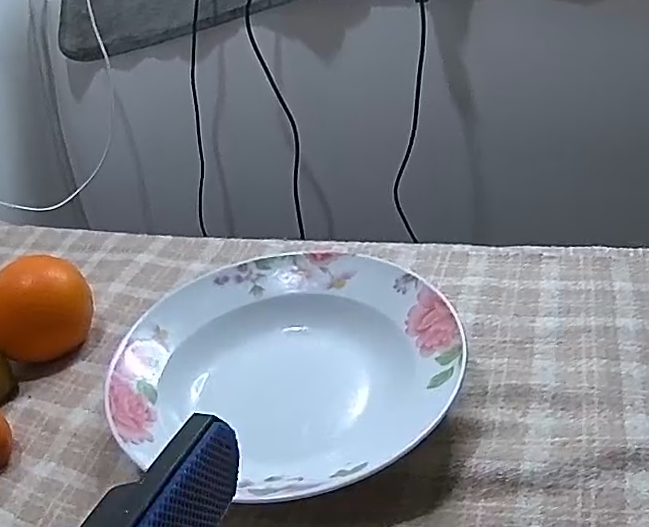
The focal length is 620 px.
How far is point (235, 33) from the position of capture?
57.7 centimetres

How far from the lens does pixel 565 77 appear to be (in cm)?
50.2

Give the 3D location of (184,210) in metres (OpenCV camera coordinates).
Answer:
(-0.166, -0.060, 0.709)

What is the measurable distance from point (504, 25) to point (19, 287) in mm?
436

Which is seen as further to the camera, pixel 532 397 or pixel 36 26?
pixel 36 26

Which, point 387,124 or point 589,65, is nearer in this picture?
point 589,65

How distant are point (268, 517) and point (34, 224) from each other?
1.853 feet

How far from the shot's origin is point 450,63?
0.530 m

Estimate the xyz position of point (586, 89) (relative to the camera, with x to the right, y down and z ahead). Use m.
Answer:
(0.230, -0.159, 0.501)

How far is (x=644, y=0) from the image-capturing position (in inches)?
17.34

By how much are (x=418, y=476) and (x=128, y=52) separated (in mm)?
550

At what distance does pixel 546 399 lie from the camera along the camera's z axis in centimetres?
28.3

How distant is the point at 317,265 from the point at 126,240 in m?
0.207

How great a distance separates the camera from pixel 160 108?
2.125ft

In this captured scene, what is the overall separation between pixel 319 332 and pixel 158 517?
0.259 metres

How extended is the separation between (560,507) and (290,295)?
0.193 metres

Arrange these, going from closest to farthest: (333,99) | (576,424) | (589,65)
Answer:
(576,424), (589,65), (333,99)

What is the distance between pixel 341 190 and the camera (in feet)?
2.079

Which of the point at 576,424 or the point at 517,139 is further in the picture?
the point at 517,139

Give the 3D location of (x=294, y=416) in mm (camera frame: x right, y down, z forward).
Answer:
(-17, 74, 296)

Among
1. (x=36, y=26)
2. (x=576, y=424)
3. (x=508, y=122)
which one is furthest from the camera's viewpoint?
(x=36, y=26)

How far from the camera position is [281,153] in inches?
24.92

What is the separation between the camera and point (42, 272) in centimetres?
35.7
